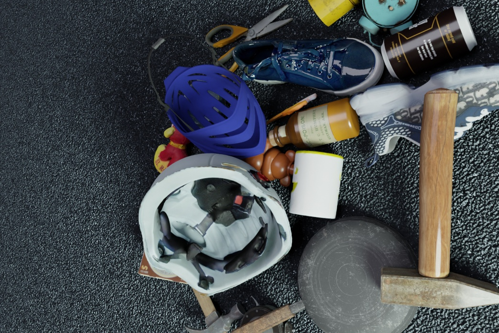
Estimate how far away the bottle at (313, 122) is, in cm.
76.6
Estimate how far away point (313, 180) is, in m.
0.708
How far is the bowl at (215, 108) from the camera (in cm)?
93.7
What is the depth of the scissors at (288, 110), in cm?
83.1
